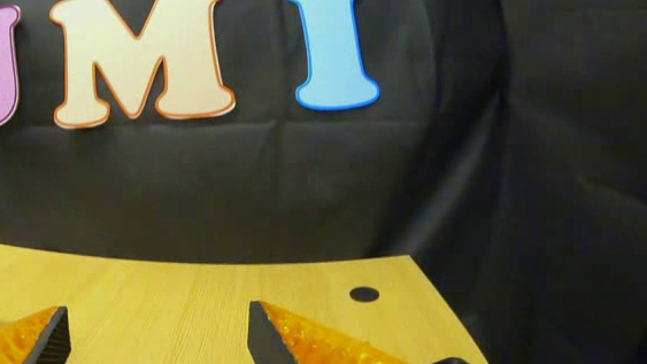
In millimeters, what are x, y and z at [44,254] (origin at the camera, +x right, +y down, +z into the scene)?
(-591, 208, 618)

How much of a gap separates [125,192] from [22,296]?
326 mm

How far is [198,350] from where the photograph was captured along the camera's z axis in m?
0.465

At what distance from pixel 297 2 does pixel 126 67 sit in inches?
14.78

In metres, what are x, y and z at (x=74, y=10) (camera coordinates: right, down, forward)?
(-0.478, -0.408, 0.537)

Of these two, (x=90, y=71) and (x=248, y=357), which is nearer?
(x=248, y=357)

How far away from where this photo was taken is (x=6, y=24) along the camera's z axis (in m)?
0.492

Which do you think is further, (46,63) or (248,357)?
(46,63)

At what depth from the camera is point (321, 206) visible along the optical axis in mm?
760

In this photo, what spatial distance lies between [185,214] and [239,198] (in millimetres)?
118

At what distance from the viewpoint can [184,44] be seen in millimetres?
616

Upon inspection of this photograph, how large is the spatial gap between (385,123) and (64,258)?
750mm

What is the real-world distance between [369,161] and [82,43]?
0.654 m

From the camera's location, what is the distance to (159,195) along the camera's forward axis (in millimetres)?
679

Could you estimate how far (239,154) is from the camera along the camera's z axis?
69.3 cm

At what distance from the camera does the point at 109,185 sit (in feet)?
2.128

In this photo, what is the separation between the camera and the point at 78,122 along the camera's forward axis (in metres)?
0.597

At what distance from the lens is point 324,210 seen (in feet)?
2.510

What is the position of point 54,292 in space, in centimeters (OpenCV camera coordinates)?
(-45.4, 25.0, 50.0)

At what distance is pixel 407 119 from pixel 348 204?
231mm

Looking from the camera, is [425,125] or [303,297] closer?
[303,297]
